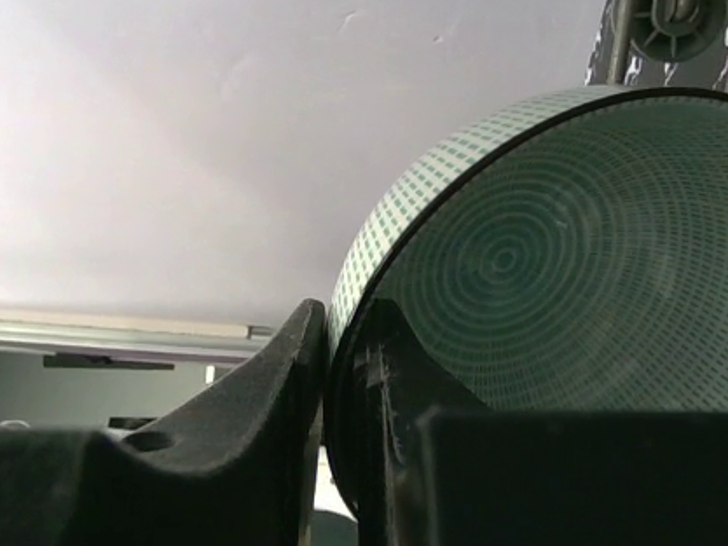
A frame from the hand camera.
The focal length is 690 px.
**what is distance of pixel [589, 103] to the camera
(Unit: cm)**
10.9cm

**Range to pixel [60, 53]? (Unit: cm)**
65.0cm

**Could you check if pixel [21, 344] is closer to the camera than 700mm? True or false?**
False

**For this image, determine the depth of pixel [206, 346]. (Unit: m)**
0.952m

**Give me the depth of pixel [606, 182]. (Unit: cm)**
15.4cm

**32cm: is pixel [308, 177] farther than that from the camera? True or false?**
True

